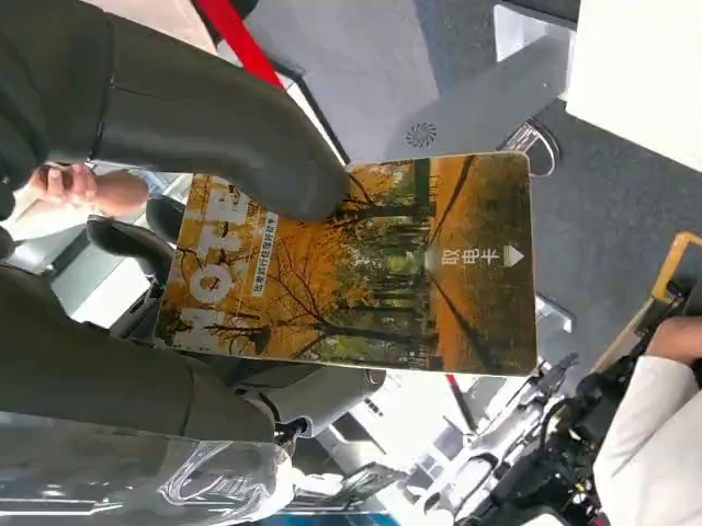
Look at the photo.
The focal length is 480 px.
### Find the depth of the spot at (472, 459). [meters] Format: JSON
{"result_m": 1.75}

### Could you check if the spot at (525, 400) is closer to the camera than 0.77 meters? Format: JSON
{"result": false}

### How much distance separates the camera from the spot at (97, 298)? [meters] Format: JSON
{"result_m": 3.01}

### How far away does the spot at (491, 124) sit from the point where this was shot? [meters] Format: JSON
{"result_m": 1.41}

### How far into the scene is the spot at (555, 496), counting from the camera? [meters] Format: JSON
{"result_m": 1.73}

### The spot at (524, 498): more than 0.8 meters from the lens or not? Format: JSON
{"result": true}

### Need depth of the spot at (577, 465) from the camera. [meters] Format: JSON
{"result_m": 1.67}

